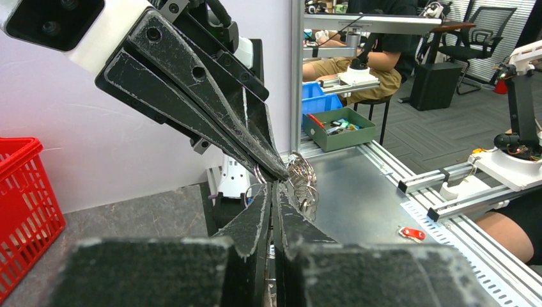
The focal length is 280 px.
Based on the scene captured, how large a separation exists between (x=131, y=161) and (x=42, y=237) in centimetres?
25.8

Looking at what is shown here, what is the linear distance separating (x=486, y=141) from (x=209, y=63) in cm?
302.1

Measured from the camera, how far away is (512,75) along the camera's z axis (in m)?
0.740

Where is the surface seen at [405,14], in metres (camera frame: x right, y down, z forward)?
(0.632, -0.679, 1.329)

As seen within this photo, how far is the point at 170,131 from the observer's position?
2.502 ft

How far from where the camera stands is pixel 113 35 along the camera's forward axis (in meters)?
0.169

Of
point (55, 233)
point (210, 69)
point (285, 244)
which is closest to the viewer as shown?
point (285, 244)

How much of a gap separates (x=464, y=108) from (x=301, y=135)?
2905 mm

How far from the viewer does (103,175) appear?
0.765 metres

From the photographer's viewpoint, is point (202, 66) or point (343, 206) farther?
point (343, 206)

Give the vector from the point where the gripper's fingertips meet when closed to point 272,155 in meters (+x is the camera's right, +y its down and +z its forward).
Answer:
(0.000, -0.018, 0.024)

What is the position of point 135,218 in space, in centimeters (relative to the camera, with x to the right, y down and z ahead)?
(-36.1, 16.6, 71.0)

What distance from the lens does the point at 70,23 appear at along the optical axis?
0.156 meters

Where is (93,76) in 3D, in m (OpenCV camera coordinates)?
(-0.421, -0.180, 0.633)

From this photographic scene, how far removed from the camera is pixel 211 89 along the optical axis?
0.548ft

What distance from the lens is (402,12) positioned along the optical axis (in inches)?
52.99

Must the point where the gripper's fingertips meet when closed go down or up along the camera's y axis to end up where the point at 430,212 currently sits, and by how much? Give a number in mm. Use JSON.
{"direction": "down", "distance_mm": 125}

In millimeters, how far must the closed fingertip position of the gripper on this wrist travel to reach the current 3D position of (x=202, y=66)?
85

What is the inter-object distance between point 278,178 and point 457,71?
3.460m

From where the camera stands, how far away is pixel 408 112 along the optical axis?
9.896 ft

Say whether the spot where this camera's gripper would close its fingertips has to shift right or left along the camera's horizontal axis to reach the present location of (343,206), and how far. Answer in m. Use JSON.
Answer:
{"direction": "right", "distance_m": 0.181}

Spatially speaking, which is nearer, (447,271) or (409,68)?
(447,271)

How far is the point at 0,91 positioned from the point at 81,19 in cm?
65.2

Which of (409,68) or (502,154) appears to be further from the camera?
(409,68)

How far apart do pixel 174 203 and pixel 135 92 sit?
2.108 feet

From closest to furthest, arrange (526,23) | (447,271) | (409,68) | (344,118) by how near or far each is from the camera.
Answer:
(447,271) < (344,118) < (409,68) < (526,23)

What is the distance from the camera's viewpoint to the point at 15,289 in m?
0.556
